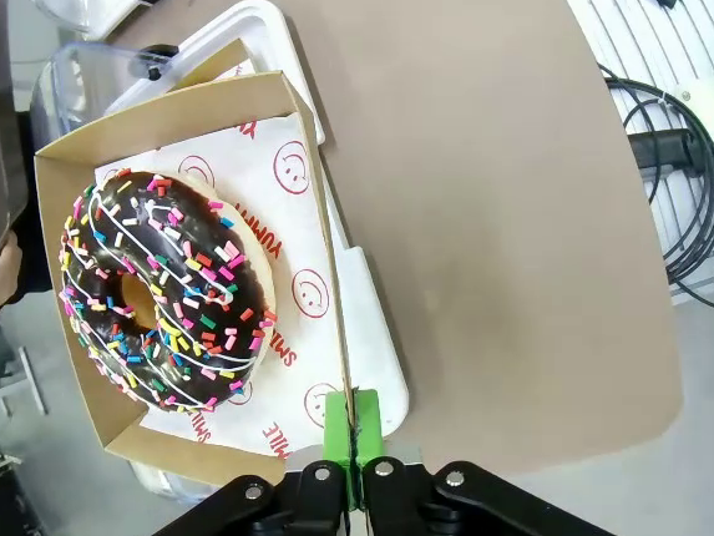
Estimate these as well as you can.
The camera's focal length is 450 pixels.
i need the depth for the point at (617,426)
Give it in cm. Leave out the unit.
34.7
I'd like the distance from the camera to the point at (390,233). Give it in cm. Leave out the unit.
40.5
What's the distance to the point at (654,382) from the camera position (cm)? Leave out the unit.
33.1
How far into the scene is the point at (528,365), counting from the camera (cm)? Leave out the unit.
37.3
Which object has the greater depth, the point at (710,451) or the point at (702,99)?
point at (710,451)
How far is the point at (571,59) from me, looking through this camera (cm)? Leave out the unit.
32.1
